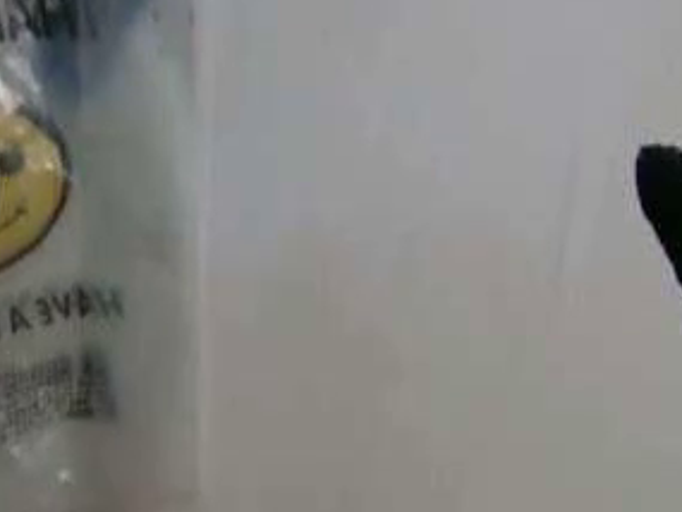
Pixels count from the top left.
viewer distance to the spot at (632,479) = 60.3 centimetres.
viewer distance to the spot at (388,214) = 53.2 centimetres.
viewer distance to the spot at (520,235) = 54.7 centimetres.
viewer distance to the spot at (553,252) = 55.2 centimetres.
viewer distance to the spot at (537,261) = 55.3 centimetres.
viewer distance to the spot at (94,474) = 55.2 centimetres.
